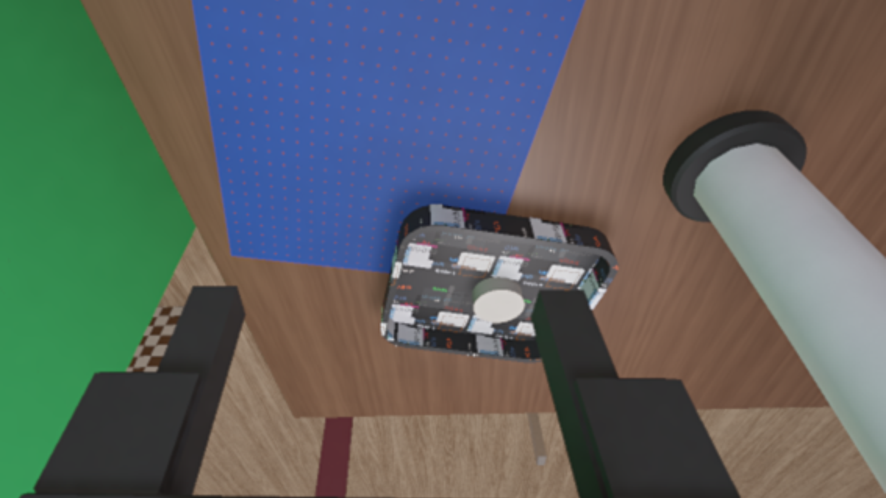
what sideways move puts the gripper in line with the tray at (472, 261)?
Right: 7.9 cm.

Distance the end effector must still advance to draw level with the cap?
23.8 cm.

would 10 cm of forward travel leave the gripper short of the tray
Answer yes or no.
Yes.

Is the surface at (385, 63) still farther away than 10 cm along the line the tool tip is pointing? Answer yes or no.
Yes.

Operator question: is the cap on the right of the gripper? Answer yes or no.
Yes.

